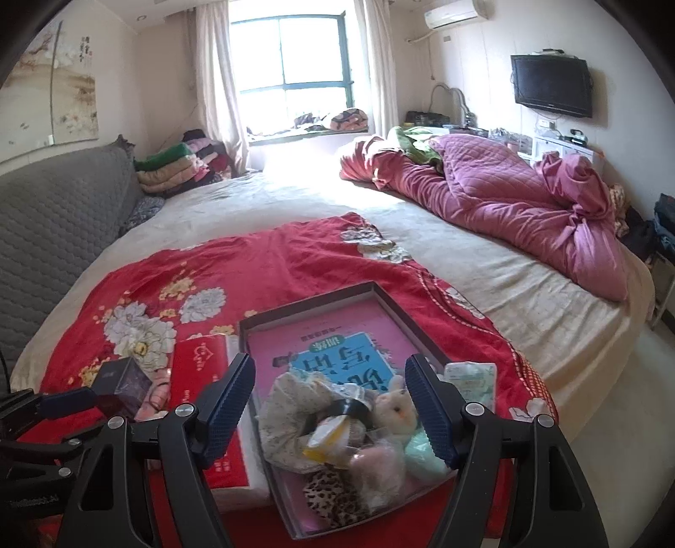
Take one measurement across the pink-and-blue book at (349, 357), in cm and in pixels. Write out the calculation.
Physical span ~ 11.3 cm
Edges: (307, 349), (390, 366)
Span in pixels = sqrt((390 - 307)**2 + (366 - 349)**2) = 85 px
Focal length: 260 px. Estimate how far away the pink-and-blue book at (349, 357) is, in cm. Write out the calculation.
Distance = focal length * physical span / span in pixels = 260 * 11.3 / 85 = 34.6 cm
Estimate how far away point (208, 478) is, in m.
0.140
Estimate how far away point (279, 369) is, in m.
0.325
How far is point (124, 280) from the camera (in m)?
0.559
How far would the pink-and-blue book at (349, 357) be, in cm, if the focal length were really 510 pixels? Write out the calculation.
Distance = focal length * physical span / span in pixels = 510 * 11.3 / 85 = 67.8 cm
